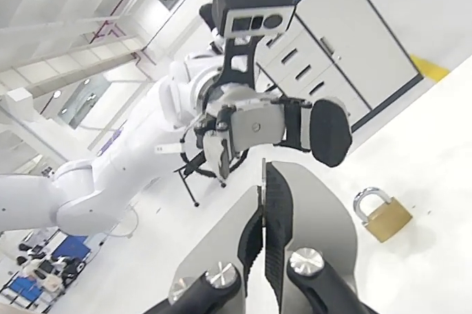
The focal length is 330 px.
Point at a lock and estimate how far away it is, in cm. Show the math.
Position in the image: (382, 217)
Endpoints: (364, 226), (394, 197)
Span in pixels = √((394 - 364)² + (226 - 197)²) = 42 px
True span ≈ 4.5 cm
Distance from the camera = focal length × true span / span in pixels = 330 × 4.5 / 42 = 35.4 cm
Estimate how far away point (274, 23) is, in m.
0.288
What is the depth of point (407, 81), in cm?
208.0
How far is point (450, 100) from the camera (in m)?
0.436
